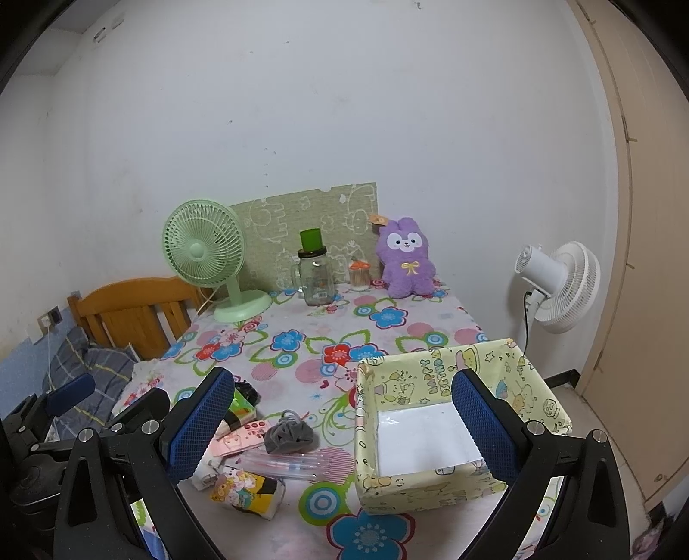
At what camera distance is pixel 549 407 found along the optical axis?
178 mm

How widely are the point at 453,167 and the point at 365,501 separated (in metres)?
0.772

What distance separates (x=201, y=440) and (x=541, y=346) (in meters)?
1.234

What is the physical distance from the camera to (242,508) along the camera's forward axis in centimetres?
19.4

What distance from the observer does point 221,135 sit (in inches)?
24.01

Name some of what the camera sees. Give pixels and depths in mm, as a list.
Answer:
- yellow box (430,478): 150 mm

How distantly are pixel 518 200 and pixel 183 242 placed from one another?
0.943 meters

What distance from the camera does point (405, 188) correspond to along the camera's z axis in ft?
2.225

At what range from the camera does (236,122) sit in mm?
597

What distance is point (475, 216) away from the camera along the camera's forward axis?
2.289ft

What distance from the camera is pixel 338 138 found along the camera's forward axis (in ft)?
2.051

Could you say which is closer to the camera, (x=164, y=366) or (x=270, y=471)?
(x=270, y=471)

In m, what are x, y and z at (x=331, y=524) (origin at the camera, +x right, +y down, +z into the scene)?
(-0.011, 0.230, 0.193)

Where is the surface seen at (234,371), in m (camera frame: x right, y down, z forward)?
(-0.203, 0.143, 0.454)

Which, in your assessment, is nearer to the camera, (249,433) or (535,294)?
(249,433)

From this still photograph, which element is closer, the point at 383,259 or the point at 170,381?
the point at 170,381

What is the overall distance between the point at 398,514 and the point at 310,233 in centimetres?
56.7

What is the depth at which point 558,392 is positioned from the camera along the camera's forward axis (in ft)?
3.208
